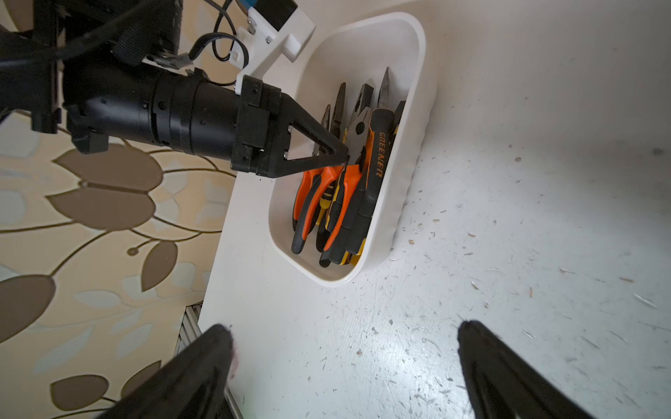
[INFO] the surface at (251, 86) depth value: 18.3 cm.
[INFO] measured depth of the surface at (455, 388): 19.8 cm.
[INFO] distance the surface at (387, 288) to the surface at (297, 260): 10.0 cm.
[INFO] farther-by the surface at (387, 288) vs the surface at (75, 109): 8.6 cm.
